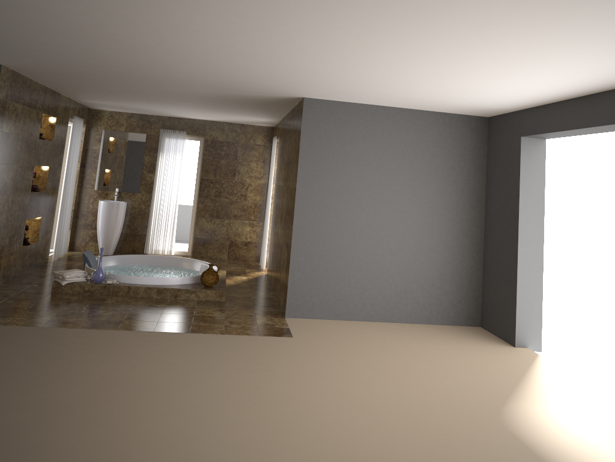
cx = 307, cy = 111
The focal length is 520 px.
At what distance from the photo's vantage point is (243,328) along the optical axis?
17.2ft

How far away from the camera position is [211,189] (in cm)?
956

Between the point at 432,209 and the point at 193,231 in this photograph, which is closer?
the point at 432,209

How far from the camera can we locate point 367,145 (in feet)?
20.3

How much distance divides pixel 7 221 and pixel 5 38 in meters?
2.85

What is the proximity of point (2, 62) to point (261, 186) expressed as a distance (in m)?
5.17

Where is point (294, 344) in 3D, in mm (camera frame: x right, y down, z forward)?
(-121, 2185, 4862)

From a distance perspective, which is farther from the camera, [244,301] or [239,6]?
[244,301]

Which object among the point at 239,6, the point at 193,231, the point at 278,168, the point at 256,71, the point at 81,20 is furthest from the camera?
the point at 193,231

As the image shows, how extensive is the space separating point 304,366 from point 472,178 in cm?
314

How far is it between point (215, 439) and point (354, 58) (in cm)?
270

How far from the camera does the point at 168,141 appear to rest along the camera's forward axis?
9.54 meters

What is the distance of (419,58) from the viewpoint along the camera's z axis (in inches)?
153

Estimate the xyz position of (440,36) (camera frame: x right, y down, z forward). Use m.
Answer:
(0.85, -0.48, 3.31)

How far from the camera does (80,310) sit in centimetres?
541

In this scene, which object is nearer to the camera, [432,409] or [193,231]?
[432,409]

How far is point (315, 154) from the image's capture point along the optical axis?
239 inches

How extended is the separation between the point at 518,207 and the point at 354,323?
7.24 ft

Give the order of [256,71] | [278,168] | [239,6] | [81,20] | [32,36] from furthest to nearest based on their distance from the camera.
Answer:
[278,168] > [256,71] > [32,36] > [81,20] > [239,6]

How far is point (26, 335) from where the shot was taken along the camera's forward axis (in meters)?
4.49

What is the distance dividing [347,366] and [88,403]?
6.81 ft

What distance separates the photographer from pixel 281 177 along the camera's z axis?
770cm

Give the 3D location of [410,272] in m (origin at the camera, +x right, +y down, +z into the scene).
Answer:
(1.21, 1.89, 6.07)
